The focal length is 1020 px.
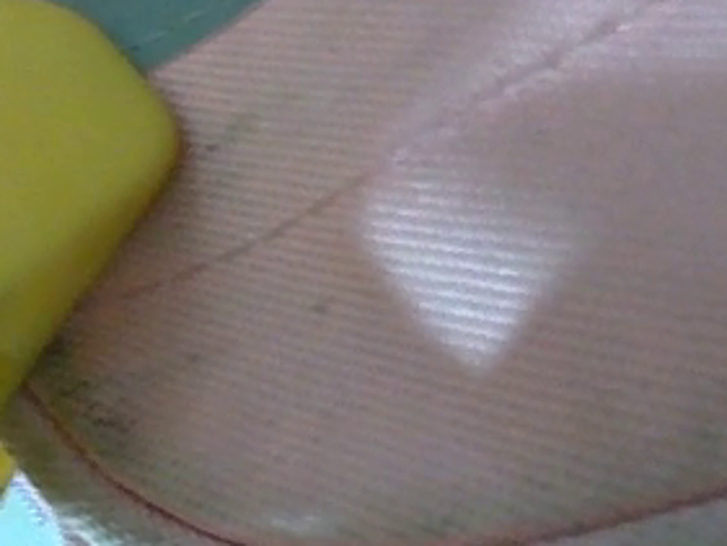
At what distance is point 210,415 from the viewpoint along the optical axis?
0.081 m

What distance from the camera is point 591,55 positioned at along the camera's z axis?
0.072m

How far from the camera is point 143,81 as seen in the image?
0.280 feet

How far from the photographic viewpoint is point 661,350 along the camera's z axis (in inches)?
2.73

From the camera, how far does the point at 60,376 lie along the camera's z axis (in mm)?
84

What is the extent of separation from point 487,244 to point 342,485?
21mm

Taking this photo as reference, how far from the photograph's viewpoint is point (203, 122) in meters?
0.084

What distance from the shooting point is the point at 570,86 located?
0.238ft

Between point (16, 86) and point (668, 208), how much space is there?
0.047 meters

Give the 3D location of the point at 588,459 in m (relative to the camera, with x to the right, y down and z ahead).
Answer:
(0.016, 0.013, 0.070)

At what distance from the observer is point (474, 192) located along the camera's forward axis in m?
0.075

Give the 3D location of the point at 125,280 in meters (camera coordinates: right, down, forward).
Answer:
(-0.019, 0.001, 0.085)

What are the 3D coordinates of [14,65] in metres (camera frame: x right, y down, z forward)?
(-0.025, -0.015, 0.076)

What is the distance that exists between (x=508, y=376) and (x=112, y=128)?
3.5 centimetres

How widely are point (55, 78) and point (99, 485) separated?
0.031m

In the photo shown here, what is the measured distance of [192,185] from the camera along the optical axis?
8.4cm

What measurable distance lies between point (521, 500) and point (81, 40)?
49 mm
